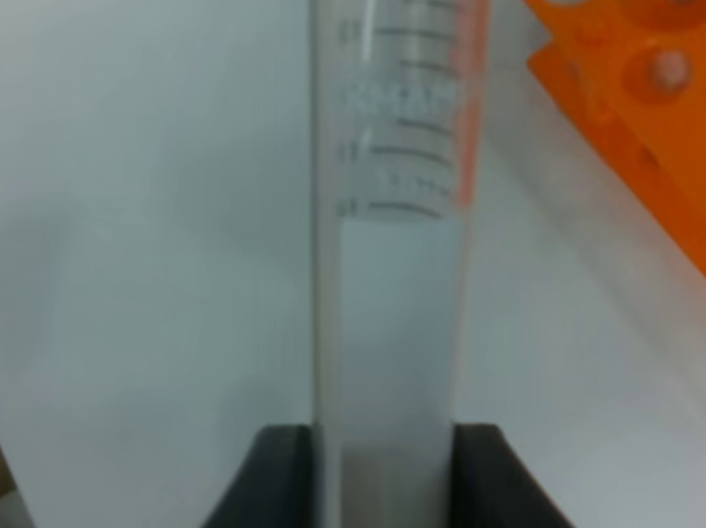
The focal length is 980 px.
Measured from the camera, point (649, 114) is 24.5 cm away.
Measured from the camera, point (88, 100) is 35.7 cm away.
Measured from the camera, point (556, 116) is 31.0 cm away.
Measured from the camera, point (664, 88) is 25.2 cm away.
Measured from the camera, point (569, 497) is 28.0 cm away.
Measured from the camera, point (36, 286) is 34.3 cm away.
